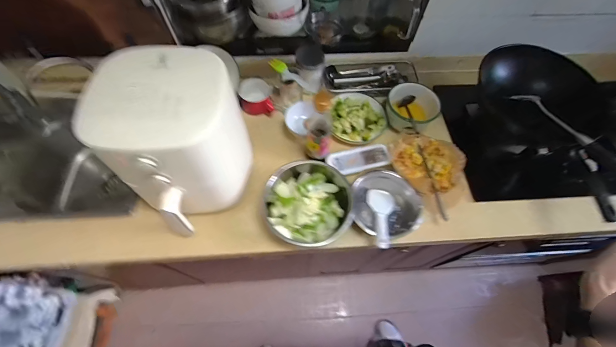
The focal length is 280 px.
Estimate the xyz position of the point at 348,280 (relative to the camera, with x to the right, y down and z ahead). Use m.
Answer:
(0.191, 0.501, 1.303)

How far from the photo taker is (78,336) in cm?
105.3

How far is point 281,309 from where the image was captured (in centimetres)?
132.1

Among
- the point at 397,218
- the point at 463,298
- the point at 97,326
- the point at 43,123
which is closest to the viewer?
the point at 397,218

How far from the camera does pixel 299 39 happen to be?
0.82 metres

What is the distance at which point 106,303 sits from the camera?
114.5cm

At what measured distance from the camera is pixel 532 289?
4.305 ft

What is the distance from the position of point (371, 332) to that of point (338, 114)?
1028 mm

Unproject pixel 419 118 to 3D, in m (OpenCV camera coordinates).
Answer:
(0.337, -0.168, 0.839)

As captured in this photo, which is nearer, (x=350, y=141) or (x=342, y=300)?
(x=350, y=141)

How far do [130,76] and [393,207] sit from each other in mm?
638

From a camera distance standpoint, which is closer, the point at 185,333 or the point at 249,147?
the point at 249,147

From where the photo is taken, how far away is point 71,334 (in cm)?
103.6

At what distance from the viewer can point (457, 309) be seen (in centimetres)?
130.1

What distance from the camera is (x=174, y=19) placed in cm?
76.1

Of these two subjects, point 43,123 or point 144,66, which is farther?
point 43,123

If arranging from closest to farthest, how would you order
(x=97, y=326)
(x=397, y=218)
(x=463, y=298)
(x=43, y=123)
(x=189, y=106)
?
1. (x=189, y=106)
2. (x=397, y=218)
3. (x=43, y=123)
4. (x=97, y=326)
5. (x=463, y=298)

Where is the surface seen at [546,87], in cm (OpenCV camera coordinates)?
(60.6, -21.9, 70.4)

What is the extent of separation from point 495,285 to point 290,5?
1499 millimetres

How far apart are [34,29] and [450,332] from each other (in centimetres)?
182.1

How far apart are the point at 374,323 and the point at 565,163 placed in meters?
0.98

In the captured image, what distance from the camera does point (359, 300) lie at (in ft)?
4.26

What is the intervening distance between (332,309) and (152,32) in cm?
126.0
